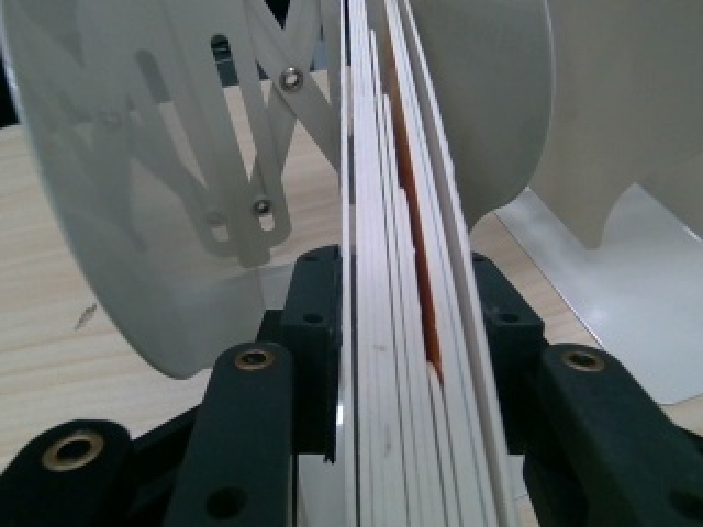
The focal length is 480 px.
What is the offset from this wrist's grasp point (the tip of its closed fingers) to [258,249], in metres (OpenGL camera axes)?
(-0.056, 0.014, -0.123)

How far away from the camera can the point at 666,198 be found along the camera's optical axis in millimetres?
252

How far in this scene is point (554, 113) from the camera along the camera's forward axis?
0.213m

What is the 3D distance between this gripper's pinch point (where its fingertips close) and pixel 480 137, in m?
0.055

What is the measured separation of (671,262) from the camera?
23.0 cm

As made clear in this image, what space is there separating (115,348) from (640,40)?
9.55 inches

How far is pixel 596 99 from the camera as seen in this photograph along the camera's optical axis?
18.6 centimetres

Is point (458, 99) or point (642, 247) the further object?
point (642, 247)

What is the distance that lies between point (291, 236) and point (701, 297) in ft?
0.653

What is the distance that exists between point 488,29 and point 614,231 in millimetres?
169

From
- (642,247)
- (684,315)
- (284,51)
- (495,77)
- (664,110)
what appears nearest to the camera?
(495,77)

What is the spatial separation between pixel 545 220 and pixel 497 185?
13.4 centimetres

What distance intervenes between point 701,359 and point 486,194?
13.0 cm

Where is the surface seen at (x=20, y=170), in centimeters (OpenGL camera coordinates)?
(-22.8, 6.4, -32.3)

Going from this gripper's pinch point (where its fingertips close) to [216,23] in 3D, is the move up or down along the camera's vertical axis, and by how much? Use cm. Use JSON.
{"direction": "up", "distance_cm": 8.9}

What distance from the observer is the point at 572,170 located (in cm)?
21.1

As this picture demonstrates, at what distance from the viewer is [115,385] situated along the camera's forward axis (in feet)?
0.671

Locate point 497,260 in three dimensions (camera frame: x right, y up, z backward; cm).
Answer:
(7.3, 0.2, -23.9)

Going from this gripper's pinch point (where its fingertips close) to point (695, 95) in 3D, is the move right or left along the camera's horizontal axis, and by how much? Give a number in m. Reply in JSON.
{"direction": "right", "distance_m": 0.096}

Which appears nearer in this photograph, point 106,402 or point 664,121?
point 664,121

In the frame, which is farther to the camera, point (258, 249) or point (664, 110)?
point (258, 249)

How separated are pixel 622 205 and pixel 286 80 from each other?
0.193m

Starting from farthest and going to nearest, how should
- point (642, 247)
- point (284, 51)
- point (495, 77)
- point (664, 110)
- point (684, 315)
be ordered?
point (642, 247)
point (684, 315)
point (284, 51)
point (664, 110)
point (495, 77)

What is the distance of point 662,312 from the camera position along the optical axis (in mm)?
211

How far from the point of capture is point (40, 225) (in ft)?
0.925

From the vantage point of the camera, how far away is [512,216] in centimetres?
26.0

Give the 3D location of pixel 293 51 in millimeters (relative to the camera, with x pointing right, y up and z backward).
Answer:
(-22, 81, -181)
